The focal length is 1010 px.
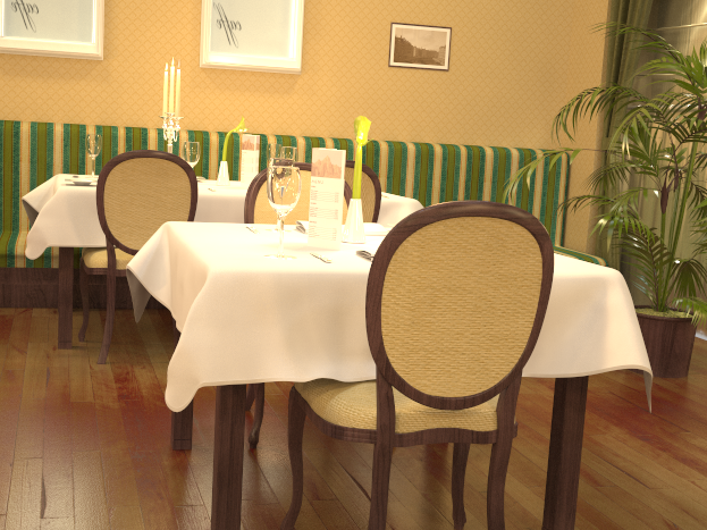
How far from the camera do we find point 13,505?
2.78m

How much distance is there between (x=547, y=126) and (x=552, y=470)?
4812 millimetres

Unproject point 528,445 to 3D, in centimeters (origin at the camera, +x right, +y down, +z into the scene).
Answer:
(63, 65, 362)

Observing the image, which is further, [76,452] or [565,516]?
[76,452]

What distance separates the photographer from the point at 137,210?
14.4ft

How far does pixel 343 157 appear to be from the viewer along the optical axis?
108 inches

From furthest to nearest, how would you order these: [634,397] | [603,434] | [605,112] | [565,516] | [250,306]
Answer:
[605,112] > [634,397] > [603,434] > [565,516] > [250,306]

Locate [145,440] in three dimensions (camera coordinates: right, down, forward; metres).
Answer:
(-0.71, 0.60, 3.41)

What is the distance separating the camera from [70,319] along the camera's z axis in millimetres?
4663

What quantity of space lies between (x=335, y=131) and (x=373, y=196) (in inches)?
88.2

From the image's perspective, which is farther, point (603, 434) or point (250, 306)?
point (603, 434)

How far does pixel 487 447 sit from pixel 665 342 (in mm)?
1602

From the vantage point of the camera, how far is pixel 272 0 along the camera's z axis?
6611 mm

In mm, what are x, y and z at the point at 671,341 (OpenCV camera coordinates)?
(1502, 360, 4777)

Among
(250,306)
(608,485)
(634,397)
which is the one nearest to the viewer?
(250,306)

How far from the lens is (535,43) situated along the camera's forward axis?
7096 mm

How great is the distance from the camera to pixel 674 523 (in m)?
2.95

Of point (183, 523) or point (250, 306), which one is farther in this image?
point (183, 523)

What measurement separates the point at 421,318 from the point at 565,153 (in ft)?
17.0

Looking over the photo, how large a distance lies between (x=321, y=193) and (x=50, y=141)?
3794 mm

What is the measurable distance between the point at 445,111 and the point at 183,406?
503 cm

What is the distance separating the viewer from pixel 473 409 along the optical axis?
2310mm

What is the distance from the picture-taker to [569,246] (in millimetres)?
7131
